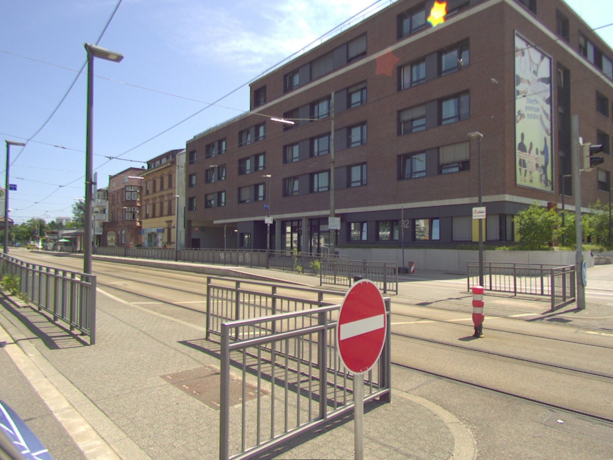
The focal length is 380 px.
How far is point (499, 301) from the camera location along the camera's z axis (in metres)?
10.3

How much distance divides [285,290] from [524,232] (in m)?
13.4

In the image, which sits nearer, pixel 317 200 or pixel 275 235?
pixel 317 200

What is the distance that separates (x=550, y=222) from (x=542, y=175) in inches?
220

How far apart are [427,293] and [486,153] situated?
40.4ft

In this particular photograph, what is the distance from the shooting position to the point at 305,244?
1281 inches

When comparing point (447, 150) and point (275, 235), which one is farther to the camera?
point (275, 235)

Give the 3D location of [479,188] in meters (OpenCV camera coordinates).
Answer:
(9.55, -2.25, 20.98)

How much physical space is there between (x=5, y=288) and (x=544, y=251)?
71.1 feet

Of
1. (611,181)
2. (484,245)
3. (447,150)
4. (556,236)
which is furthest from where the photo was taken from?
(611,181)

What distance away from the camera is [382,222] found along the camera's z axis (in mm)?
26284

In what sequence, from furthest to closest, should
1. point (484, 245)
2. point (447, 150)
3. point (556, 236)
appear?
point (447, 150)
point (484, 245)
point (556, 236)

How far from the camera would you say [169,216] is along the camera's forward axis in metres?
54.8

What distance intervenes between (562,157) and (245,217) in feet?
89.4

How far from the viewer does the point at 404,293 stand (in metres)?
12.0

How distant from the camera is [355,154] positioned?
91.7 ft

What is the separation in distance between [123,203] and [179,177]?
2474 centimetres

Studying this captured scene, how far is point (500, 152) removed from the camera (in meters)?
20.2

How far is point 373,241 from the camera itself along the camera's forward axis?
26612 millimetres

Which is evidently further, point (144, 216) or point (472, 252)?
point (144, 216)

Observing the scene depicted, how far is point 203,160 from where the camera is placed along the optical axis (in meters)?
46.4

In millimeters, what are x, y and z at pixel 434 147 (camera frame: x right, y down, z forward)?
(7809, -4916, 23186)

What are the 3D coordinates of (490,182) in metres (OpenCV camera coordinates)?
(9.96, -2.52, 20.56)
